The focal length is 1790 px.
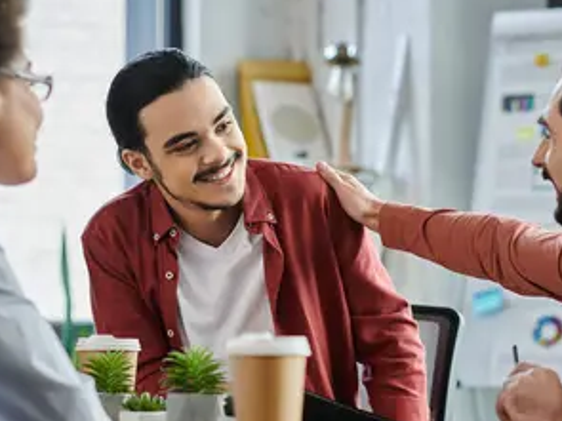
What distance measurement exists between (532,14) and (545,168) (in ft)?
10.2

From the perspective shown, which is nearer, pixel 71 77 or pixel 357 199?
pixel 357 199

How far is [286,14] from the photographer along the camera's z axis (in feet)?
20.5

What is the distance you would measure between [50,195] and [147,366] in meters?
3.23

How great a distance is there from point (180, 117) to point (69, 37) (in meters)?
3.34

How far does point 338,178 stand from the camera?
2.89 meters

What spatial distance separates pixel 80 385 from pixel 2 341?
10 cm

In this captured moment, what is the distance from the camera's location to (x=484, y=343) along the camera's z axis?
207 inches

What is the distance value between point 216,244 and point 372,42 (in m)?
3.08

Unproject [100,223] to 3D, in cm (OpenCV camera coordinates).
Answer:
(-30, 2, 292)

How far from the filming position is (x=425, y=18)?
5.59m

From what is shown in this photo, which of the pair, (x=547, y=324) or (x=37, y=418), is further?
(x=547, y=324)

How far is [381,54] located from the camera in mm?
5842

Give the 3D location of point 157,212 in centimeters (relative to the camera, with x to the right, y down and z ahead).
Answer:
(-20, 0, 288)

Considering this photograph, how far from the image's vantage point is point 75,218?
5.99 m

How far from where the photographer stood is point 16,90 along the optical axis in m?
1.98

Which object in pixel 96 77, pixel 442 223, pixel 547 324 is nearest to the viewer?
pixel 442 223

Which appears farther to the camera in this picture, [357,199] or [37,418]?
[357,199]

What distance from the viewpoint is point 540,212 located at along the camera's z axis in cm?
520

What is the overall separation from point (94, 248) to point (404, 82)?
9.59 feet

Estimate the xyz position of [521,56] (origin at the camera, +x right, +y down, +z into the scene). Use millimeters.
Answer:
(723, -465, 5414)

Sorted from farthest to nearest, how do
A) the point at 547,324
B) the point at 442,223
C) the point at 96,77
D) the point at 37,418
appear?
the point at 96,77 > the point at 547,324 > the point at 442,223 > the point at 37,418

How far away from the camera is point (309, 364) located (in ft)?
9.25
